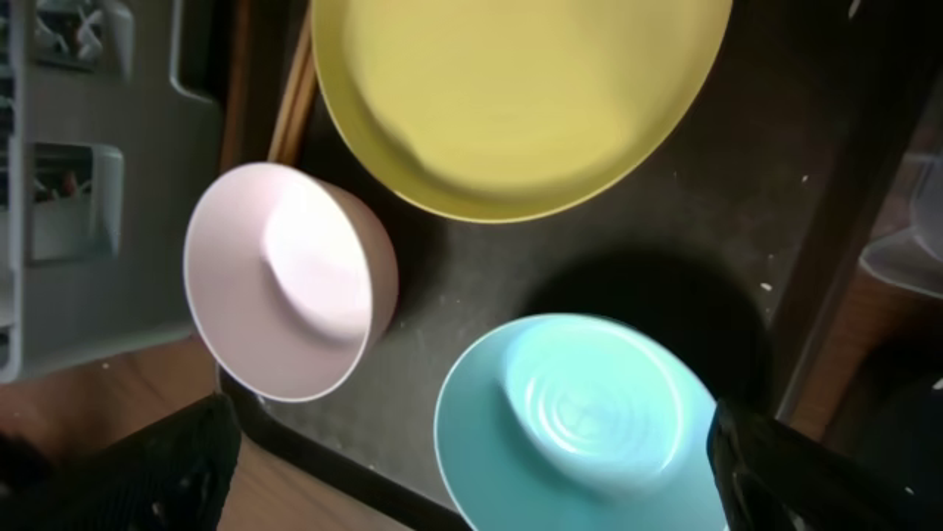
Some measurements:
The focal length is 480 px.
1. How far in front of the end effector tip, along its axis, is the light blue bowl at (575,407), in inches? Round it. Digits only.
4
2. How far in front of the end effector tip, along its axis, is the yellow plate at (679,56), in inches? Round it. Digits only.
5
3. For the fingers to point straight at the yellow plate, how much horizontal and vertical travel is needed, in inches? Round it.
right: 3; up: 3
4. Compared with the jaws, is the light blue bowl on the left or the right?
right
